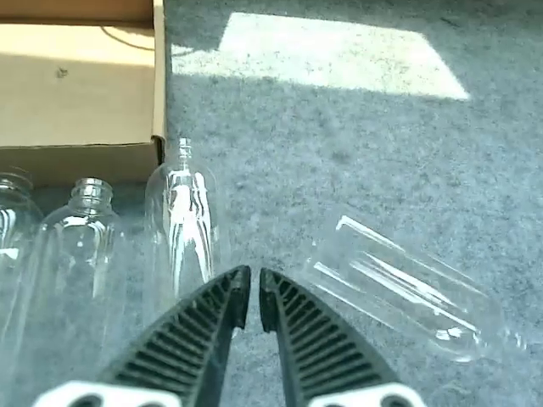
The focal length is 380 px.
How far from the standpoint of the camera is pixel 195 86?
0.27 m

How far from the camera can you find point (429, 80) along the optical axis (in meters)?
0.32

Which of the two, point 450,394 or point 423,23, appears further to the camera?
point 423,23

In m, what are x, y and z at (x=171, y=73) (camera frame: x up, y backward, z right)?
(0.095, -0.277, -0.079)

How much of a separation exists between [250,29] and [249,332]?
0.791 ft

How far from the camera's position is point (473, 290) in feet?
0.75

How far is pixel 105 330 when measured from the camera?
187mm

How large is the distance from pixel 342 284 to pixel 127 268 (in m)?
0.12

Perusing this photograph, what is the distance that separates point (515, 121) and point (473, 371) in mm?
209

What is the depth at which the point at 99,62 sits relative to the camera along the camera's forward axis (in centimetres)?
27.1

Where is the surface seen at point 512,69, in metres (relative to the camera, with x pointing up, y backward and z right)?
(0.121, -0.346, 0.210)

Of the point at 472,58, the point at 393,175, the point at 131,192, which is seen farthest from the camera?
the point at 472,58

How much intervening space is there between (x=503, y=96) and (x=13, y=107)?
368mm

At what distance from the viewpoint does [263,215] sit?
0.23 meters

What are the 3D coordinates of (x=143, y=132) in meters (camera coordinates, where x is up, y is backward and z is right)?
(0.046, -0.245, -0.088)

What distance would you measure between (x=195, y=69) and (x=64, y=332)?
0.632 feet

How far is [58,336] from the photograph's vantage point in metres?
0.18

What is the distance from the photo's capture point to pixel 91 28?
11.24 inches

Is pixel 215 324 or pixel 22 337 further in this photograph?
pixel 22 337

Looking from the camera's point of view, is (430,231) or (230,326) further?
(430,231)

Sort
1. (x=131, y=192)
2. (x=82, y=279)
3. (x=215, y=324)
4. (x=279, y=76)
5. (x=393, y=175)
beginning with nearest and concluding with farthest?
(x=215, y=324) → (x=82, y=279) → (x=131, y=192) → (x=393, y=175) → (x=279, y=76)

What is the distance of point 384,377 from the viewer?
0.08 meters

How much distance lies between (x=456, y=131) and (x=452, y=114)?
0.02m
